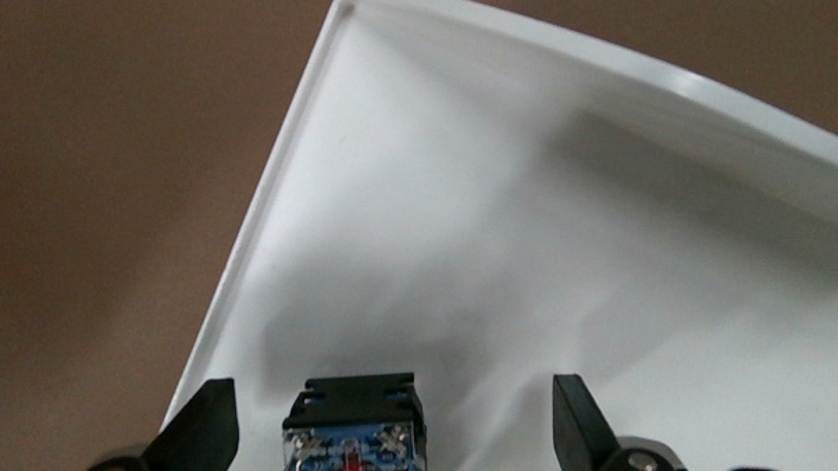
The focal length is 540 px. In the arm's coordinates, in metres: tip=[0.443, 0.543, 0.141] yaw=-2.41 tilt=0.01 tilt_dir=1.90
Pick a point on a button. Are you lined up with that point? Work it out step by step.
Button: pixel (353, 460)
Where the gripper would land: (401, 325)
Error right in the picture: about -0.013 m
Error up in the picture: about -0.027 m
Picture right, in the arm's axes = (cos(yaw), sin(yaw)) = (cos(-2.41), sin(-2.41)) = (-0.744, -0.668)
Picture up, in the arm's axes = (-sin(yaw), cos(yaw)) = (0.668, -0.744)
Move = error right * picture right + error up * picture up = -0.013 * (-0.744, -0.668) + (-0.027) * (0.668, -0.744) = (-0.008, 0.029) m
Goal = tip + move = (0.443, 0.543) + (-0.008, 0.029) = (0.435, 0.572) m
Distance to move = sqrt((-0.008)^2 + 0.029^2) = 0.030 m
Lined up (within 0.02 m)? 0.030 >= 0.02, so no
